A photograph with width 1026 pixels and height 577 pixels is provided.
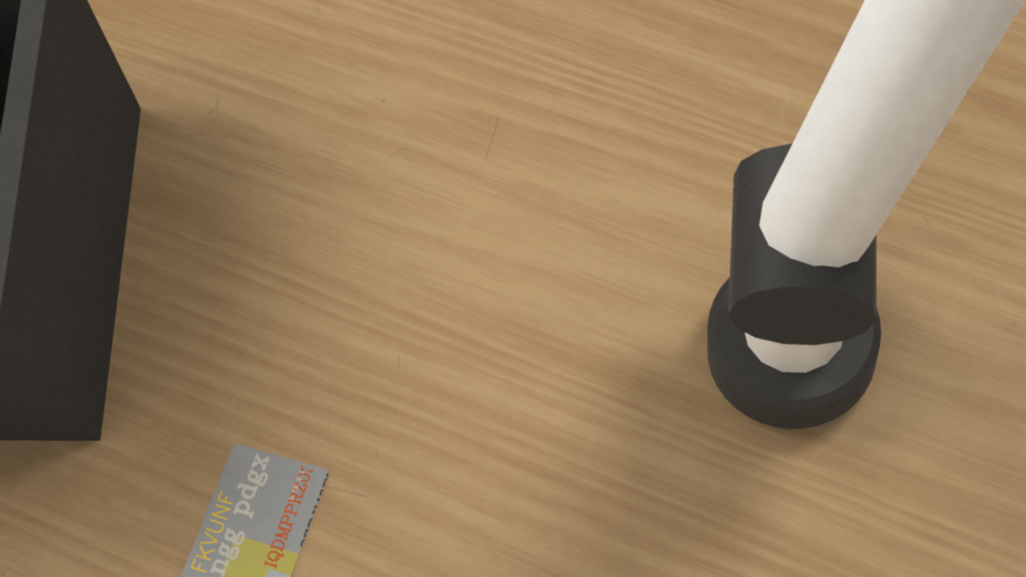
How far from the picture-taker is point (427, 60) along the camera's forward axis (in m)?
1.145

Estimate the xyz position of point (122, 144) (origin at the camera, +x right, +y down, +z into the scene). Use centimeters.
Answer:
(-21.4, -7.9, 110.8)

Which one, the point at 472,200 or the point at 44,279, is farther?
the point at 472,200

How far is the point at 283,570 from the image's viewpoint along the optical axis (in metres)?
1.025

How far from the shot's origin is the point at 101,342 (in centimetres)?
106.7

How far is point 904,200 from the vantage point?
1.084 metres

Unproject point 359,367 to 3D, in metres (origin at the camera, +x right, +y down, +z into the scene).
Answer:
(-0.081, 0.042, 1.069)

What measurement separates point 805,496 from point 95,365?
0.372 meters

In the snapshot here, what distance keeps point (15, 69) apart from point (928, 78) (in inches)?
17.58

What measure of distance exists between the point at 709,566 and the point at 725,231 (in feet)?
0.611

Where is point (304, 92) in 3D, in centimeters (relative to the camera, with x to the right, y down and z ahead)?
(-11.8, -11.0, 114.2)

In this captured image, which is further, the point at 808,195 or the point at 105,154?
the point at 105,154

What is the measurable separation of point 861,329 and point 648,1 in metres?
0.296

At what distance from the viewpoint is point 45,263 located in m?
0.975

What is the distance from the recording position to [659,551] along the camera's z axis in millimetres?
1014

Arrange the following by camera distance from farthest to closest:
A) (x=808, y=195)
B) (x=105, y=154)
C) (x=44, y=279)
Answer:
(x=105, y=154) > (x=44, y=279) > (x=808, y=195)

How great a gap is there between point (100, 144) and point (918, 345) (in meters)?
0.440

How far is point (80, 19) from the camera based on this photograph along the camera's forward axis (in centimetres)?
103.4

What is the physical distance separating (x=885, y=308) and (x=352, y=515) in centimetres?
29.7

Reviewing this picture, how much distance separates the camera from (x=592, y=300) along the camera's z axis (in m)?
1.074

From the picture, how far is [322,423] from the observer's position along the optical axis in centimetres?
105.7

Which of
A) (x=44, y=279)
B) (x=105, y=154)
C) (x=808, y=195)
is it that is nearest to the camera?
(x=808, y=195)
